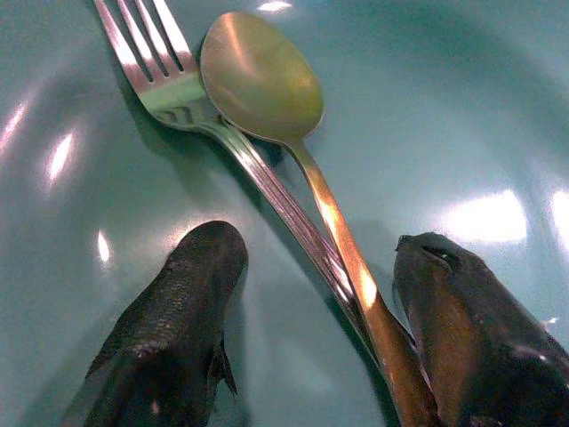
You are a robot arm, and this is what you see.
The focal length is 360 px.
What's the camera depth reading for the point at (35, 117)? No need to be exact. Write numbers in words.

ten centimetres

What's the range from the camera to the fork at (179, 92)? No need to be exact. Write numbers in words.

eleven centimetres

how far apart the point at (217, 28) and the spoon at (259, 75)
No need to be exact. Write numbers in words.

two centimetres

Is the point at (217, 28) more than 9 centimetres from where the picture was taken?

yes

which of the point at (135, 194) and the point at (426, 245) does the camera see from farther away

the point at (135, 194)

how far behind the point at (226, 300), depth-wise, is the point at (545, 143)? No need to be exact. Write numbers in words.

three centimetres

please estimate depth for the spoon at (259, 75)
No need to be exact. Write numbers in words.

twelve centimetres

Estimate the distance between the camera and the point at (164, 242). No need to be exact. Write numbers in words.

eleven centimetres

